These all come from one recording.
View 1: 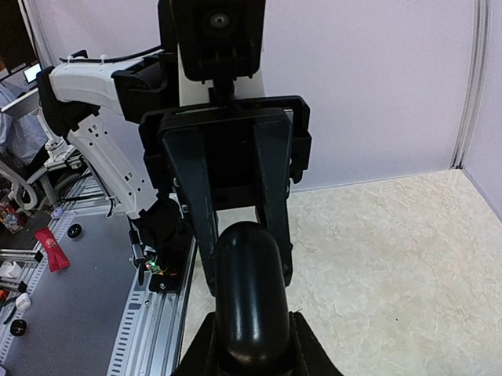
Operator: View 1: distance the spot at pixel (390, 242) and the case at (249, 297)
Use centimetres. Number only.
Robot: 49.1
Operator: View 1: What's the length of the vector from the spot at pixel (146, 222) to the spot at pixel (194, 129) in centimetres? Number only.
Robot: 36.3
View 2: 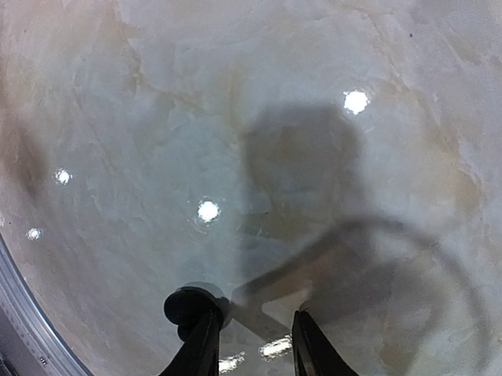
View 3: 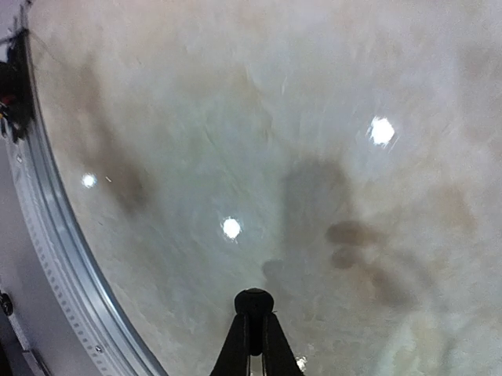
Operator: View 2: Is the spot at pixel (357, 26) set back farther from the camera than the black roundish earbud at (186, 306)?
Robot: No
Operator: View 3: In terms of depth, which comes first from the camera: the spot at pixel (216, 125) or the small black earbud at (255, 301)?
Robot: small black earbud at (255, 301)
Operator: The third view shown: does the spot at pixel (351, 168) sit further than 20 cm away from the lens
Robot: No
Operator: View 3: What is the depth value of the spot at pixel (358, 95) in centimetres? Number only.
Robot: 13.4
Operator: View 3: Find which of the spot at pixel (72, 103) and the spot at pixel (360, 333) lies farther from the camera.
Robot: spot at pixel (72, 103)
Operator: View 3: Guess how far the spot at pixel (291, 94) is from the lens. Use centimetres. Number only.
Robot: 14.7
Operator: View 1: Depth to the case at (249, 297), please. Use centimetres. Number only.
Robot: 7.5
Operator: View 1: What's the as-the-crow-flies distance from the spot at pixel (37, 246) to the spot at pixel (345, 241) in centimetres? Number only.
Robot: 88.3
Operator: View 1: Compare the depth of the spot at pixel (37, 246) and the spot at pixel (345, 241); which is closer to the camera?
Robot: spot at pixel (345, 241)
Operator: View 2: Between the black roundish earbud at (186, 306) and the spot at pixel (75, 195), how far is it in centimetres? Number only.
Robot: 8.0
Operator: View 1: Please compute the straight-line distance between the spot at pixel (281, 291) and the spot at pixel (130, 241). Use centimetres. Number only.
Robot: 62.4
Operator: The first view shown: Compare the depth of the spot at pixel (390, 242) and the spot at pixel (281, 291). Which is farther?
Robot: spot at pixel (390, 242)
